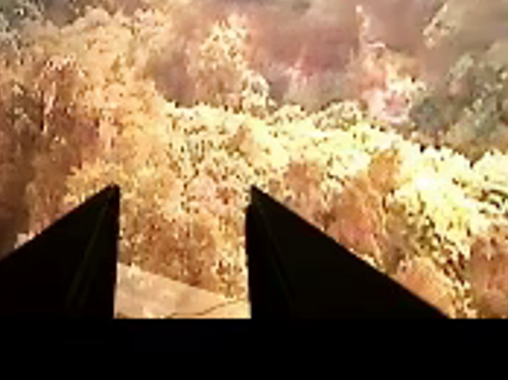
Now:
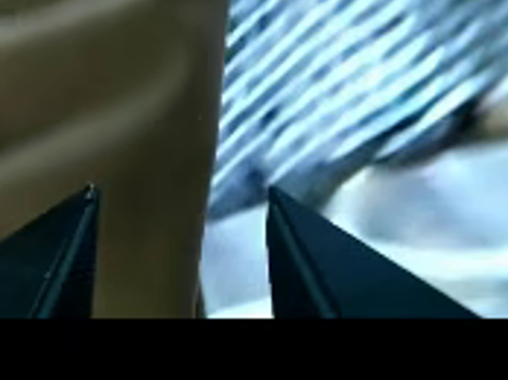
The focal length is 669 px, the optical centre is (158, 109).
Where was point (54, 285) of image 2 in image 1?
on the gripper
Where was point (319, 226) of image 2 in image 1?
on the gripper
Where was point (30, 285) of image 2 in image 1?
on the gripper
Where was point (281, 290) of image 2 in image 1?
on the gripper
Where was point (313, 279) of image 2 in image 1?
on the gripper
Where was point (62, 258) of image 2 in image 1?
on the gripper
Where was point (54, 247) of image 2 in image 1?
on the gripper
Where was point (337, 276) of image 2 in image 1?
on the gripper
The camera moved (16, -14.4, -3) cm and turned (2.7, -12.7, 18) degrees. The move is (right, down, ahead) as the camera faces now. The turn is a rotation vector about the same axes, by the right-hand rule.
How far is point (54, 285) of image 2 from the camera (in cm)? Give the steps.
Match in image 1: it moves with the camera, so can't triangulate
Depth ≈ 12.4 cm
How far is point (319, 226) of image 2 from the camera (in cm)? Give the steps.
Match in image 1: it moves with the camera, so can't triangulate
Depth ≈ 13.8 cm
